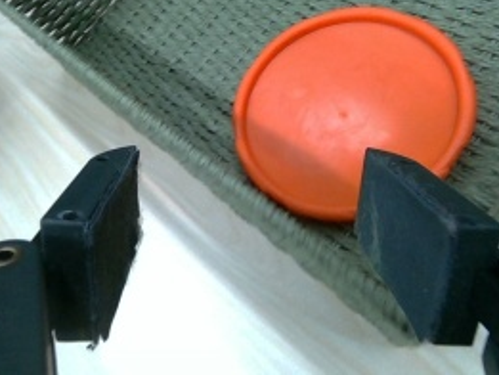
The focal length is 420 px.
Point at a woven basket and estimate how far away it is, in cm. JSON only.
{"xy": [155, 6], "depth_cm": 40.6}
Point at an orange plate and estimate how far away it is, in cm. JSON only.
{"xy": [356, 83], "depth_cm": 27.1}
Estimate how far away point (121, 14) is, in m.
0.42
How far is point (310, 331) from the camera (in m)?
0.24
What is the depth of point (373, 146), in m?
0.25
